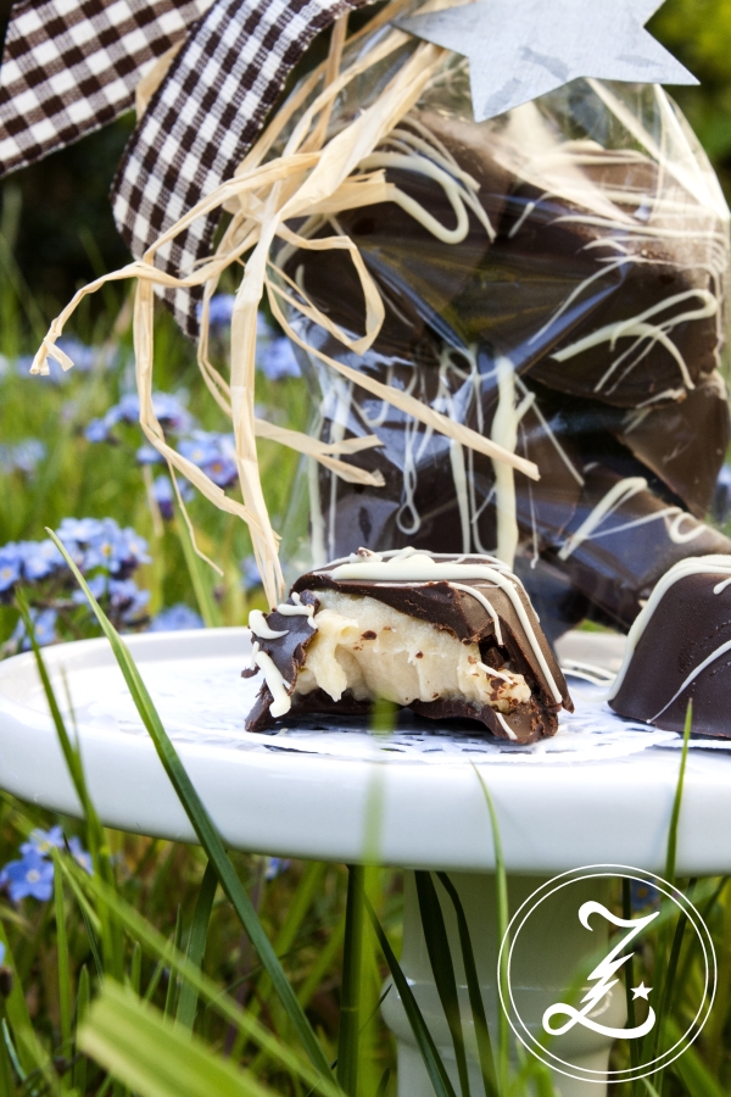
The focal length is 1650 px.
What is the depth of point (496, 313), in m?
0.282
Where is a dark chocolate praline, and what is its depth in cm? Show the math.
Location: (444, 618)
Endpoints: (256, 635), (556, 660)
Span in pixels = sqrt((556 - 256)^2 + (660 - 635)^2) = 301 px
True span ≈ 4.2 cm
Distance from the camera = focal length * true span / span in pixels = 1650 * 4.2 / 301 = 23.0 cm
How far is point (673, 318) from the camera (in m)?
0.282
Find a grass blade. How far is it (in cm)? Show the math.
Location: (204, 825)
Endpoints: (50, 529), (324, 1074)
Span in pixels = sqrt((324 - 50)^2 + (1074 - 529)^2) = 610 px
True span ≈ 7.8 cm
Distance from the camera = focal length * true span / span in pixels = 1650 * 7.8 / 610 = 21.1 cm
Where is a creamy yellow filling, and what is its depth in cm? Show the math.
Location: (397, 658)
Endpoints: (312, 639), (529, 692)
Span in pixels = sqrt((529 - 312)^2 + (692 - 639)^2) = 223 px
True span ≈ 3.1 cm
Distance from the camera = focal length * true span / span in pixels = 1650 * 3.1 / 223 = 22.9 cm
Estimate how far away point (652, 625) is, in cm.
24.5
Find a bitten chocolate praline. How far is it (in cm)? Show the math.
Location: (436, 623)
Endpoints: (254, 630), (556, 660)
Span in pixels = sqrt((556 - 254)^2 + (660 - 630)^2) = 303 px
True span ≈ 4.3 cm
Distance from the camera = focal length * true span / span in pixels = 1650 * 4.3 / 303 = 23.4 cm
